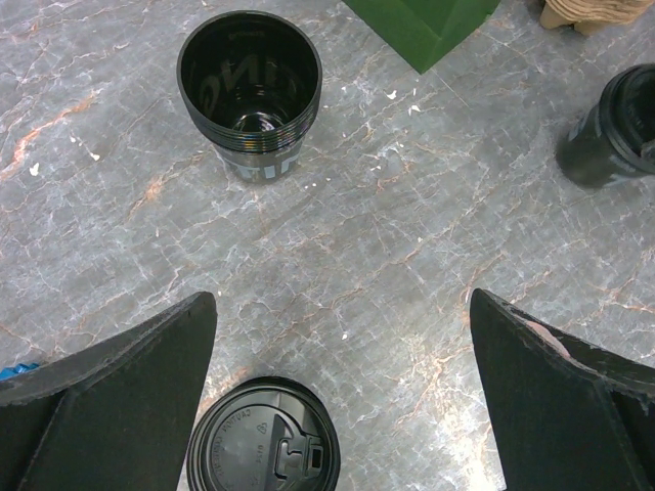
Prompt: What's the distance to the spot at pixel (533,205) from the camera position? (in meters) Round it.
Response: 0.40

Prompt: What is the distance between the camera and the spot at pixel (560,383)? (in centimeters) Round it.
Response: 8

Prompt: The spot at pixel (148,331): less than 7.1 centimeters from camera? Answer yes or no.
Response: No.

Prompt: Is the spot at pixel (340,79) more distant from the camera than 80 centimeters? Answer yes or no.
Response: No.

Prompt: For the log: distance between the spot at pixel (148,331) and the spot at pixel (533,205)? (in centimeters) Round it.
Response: 38

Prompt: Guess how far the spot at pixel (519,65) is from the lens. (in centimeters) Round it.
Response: 44

